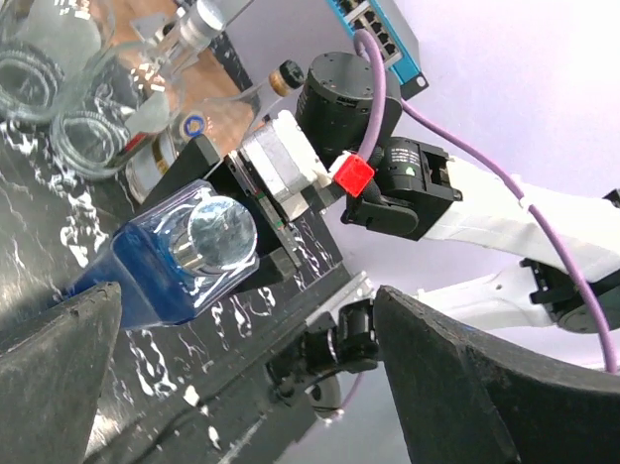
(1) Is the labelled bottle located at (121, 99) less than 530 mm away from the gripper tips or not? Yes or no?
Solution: Yes.
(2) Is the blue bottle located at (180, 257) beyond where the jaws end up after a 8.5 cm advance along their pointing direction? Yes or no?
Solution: No.
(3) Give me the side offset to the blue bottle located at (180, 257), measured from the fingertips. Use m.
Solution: Left by 0.032 m.
